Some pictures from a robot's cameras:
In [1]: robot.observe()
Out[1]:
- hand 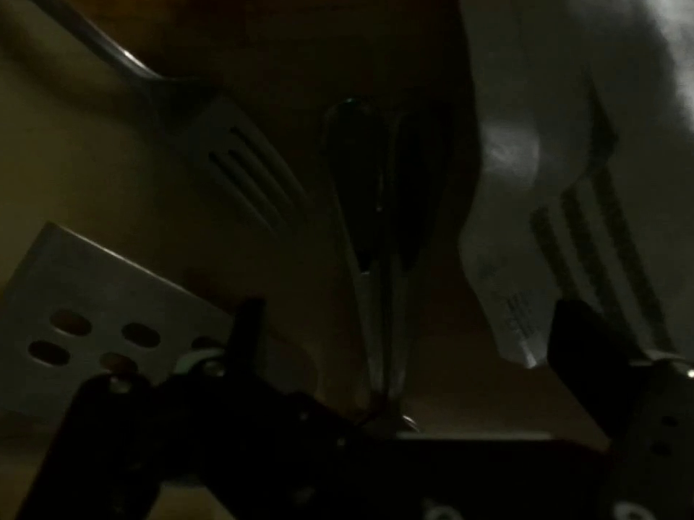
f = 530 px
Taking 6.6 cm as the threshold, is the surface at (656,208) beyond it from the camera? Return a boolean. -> True
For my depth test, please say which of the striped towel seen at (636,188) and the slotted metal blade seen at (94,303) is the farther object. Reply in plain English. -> As for the striped towel seen at (636,188) and the slotted metal blade seen at (94,303), the farther away is the slotted metal blade.
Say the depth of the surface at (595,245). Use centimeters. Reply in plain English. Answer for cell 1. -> The surface at (595,245) is at a depth of 18.5 cm.
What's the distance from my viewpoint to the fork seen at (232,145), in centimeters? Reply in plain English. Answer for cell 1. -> The fork seen at (232,145) lies at roughly 18.5 cm from the camera.
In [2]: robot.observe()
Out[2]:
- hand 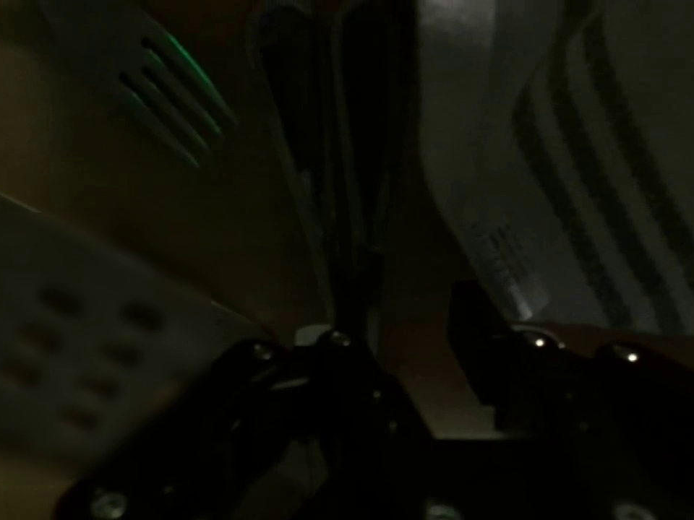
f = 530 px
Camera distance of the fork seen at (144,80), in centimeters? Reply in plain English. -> Judging by eye, the fork seen at (144,80) is 15.5 cm from the camera.
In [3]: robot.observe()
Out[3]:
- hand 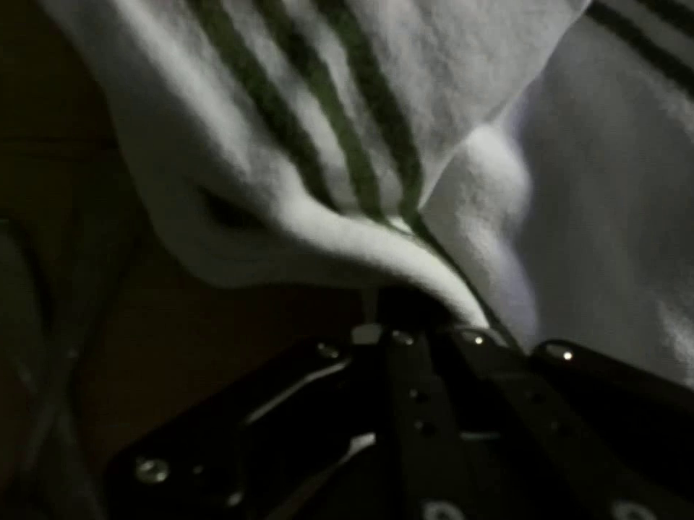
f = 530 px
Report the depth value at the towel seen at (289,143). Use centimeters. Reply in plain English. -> The camera sees the towel seen at (289,143) at a depth of 12.3 cm.
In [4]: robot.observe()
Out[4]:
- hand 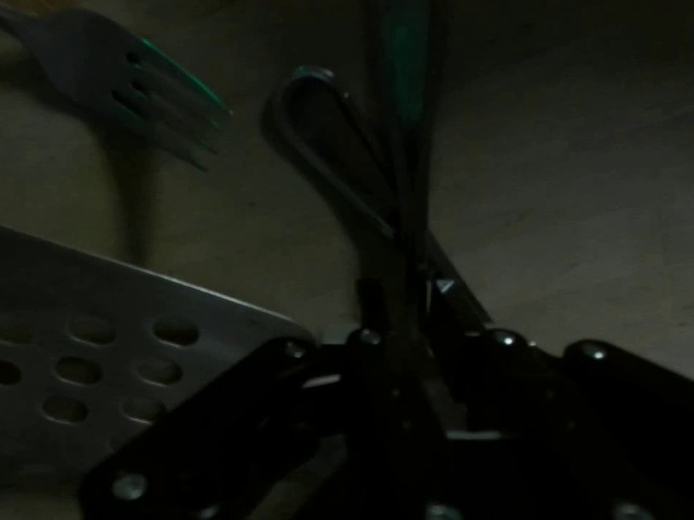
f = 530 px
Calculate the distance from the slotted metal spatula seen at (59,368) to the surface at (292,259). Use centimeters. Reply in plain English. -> The straight-line distance between the slotted metal spatula seen at (59,368) and the surface at (292,259) is 9.0 cm.
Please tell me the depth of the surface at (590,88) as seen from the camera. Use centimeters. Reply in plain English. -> The surface at (590,88) has a depth from the camera of 16.4 cm.
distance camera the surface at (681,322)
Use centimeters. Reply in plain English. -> The surface at (681,322) sits 19.1 cm from the camera.
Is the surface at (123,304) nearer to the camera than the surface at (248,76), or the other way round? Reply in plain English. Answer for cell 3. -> Measured from the camera, the closer of the surface at (248,76) and the surface at (123,304) is the surface at (248,76).
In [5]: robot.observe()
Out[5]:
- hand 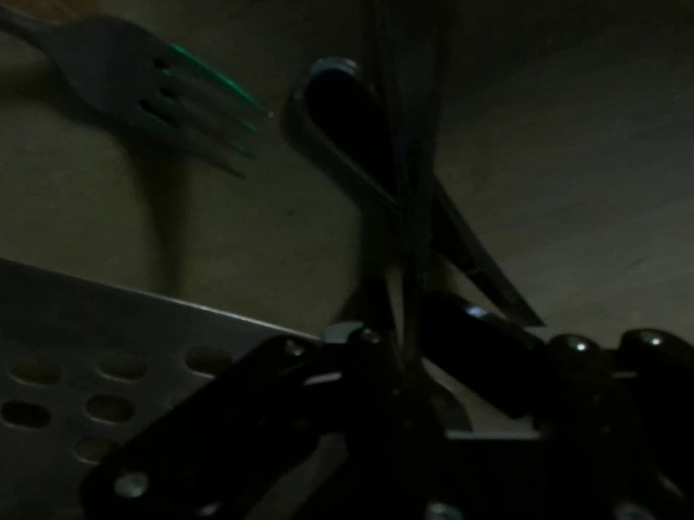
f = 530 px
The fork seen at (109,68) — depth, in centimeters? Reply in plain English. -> From the viewpoint of this photo, the fork seen at (109,68) is 14.6 cm away.
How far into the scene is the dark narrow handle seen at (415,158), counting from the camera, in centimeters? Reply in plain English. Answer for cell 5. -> The distance between the lens and the dark narrow handle seen at (415,158) is 15.8 cm.
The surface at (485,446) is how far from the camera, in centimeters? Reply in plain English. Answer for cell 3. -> The distance between the camera and the surface at (485,446) comes out to 9.6 cm.
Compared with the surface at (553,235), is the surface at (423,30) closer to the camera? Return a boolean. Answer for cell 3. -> True
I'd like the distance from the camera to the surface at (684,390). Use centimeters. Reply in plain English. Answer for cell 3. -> Judging by eye, the surface at (684,390) is 11.2 cm from the camera.
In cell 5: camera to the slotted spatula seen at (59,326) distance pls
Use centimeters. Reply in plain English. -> The range from the camera to the slotted spatula seen at (59,326) is 15.8 cm.
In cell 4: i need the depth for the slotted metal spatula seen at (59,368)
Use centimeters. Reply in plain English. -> The slotted metal spatula seen at (59,368) has a depth from the camera of 17.7 cm.
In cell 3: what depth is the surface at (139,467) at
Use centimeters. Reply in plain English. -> The surface at (139,467) appears at a camera distance of 8.3 cm.
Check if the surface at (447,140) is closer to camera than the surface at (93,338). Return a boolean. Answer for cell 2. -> True
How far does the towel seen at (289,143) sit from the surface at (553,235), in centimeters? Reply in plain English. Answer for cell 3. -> The estimated distance from the towel seen at (289,143) to the surface at (553,235) is 7.9 cm.
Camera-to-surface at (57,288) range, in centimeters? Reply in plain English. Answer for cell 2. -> The estimated depth of the surface at (57,288) from the camera is 17.1 cm.
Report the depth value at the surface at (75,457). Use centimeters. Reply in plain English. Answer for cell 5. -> The distance between the camera and the surface at (75,457) comes out to 17.8 cm.
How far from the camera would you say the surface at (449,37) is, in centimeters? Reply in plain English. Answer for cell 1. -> The camera is separated from the surface at (449,37) by 17.8 cm.
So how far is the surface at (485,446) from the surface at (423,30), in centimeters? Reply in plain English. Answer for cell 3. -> A string stretched from the surface at (485,446) to the surface at (423,30) would measure 9.0 cm.
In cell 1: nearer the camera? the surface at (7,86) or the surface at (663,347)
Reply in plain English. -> The surface at (7,86) and the surface at (663,347) differ in depth, and the closer of them is the surface at (7,86).
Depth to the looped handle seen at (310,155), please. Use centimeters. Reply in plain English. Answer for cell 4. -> The camera is separated from the looped handle seen at (310,155) by 16.7 cm.
